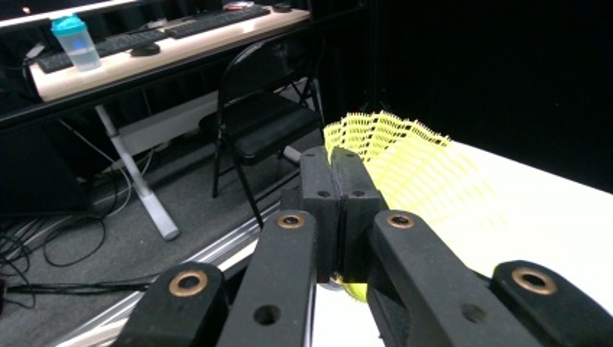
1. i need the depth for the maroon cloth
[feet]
Not visible
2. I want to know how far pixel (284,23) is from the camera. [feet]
Approximately 3.9 ft
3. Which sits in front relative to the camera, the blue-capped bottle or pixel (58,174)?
The blue-capped bottle
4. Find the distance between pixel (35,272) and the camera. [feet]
Approximately 4.3 ft
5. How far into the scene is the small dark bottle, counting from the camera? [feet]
Not in view
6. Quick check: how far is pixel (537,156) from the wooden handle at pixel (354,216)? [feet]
Not in frame
